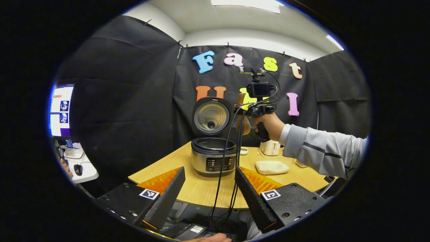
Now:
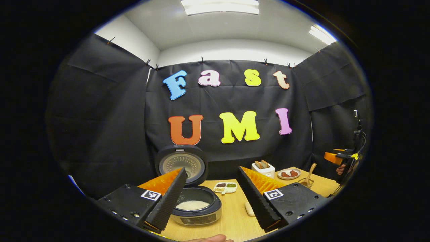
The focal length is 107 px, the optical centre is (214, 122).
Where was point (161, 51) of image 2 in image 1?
[186, 33]
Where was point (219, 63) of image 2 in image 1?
[243, 49]
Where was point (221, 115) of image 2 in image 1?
[241, 89]
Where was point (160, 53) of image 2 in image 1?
[186, 35]
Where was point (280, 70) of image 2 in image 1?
[295, 62]
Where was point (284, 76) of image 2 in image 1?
[298, 67]
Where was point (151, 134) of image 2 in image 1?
[178, 99]
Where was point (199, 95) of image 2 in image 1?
[224, 72]
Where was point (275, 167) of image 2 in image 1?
[281, 143]
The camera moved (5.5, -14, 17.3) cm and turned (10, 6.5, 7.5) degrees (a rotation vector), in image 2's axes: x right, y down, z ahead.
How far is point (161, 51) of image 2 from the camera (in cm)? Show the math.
Match in image 1: (186, 33)
Lens distortion: too large to triangulate
Depth ~ 144.1 cm
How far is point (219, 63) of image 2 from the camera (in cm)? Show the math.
Match in image 1: (243, 49)
Lens distortion: too large to triangulate
Depth ~ 97.7 cm
